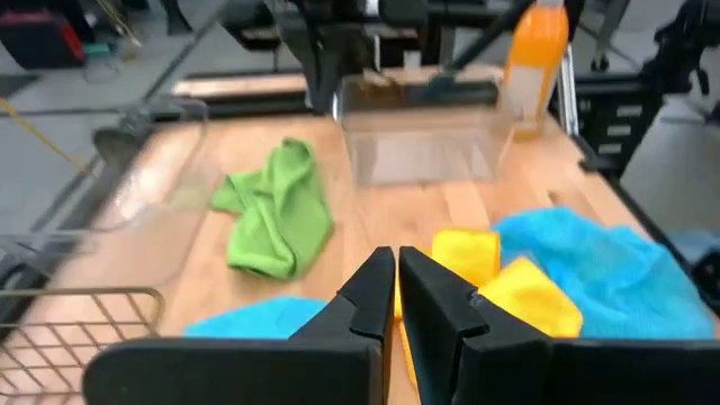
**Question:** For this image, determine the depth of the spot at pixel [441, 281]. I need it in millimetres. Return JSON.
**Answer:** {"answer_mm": 80}

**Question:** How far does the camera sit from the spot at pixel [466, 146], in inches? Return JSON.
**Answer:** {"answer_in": 19.8}

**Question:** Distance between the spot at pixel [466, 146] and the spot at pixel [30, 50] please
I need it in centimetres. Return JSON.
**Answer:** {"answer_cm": 427.1}

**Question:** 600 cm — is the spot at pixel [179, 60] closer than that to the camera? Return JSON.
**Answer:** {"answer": true}

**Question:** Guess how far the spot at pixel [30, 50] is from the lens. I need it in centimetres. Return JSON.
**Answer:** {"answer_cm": 318.1}

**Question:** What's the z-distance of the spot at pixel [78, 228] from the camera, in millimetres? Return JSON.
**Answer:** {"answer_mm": 483}

